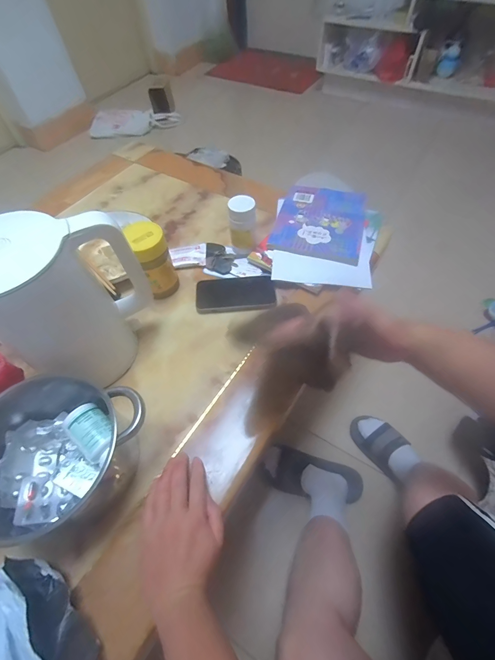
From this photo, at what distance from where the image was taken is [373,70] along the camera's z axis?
1.870m

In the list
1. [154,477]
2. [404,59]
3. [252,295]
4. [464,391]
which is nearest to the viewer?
[464,391]

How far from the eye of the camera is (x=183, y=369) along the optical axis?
50.0 centimetres

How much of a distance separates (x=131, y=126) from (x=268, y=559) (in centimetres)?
223.9

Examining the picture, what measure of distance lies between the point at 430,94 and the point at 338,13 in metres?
0.723

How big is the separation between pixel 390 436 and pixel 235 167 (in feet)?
3.750

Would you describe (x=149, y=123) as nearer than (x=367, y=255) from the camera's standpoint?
No

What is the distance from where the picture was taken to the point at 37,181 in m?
1.859

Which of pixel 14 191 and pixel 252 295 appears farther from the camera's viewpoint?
pixel 14 191

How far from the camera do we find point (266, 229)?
0.670 m

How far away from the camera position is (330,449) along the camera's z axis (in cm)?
88.8

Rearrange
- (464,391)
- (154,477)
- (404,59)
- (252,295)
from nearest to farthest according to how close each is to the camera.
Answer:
(464,391) < (154,477) < (252,295) < (404,59)

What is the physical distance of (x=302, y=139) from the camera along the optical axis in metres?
1.994

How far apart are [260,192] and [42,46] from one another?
6.024 ft

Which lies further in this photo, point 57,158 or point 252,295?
point 57,158

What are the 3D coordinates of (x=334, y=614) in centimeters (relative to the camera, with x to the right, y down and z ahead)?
(12.9, 42.2, 45.6)

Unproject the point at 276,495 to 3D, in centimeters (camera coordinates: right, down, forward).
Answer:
(8.0, 46.2, 85.6)

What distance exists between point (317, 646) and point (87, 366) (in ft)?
1.623

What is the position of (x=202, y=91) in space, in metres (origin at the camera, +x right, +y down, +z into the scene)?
(-0.319, -1.687, 2.177)

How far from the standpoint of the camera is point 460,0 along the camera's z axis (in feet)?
4.942

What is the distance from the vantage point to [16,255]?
13.04 inches

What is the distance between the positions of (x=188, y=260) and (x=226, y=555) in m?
0.716

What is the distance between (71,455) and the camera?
415 millimetres
